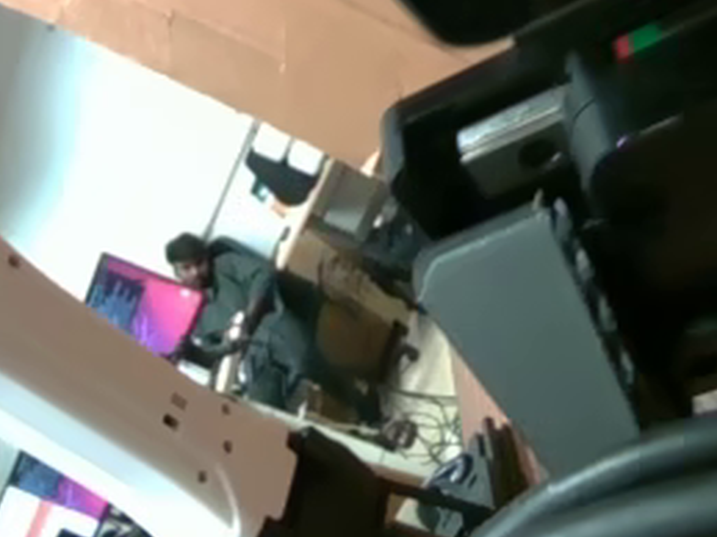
**Question:** Which object has the greater depth, point (184, 76) or point (555, 328)? Answer in JSON.
**Answer:** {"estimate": "point (184, 76)"}

**Question:** whats closer to the camera point (159, 214) or point (405, 488)
Answer in JSON.
**Answer:** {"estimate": "point (405, 488)"}

**Question:** If you measured straight from point (184, 76) to point (555, 328) with a ruler, what would you get (m)? A rough figure will do. Answer in JSON.
**Answer:** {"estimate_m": 0.8}

**Question:** how far apart point (233, 236) and point (372, 319)
[m] A rough figure will do. Answer in JSON.
**Answer:** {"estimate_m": 0.6}

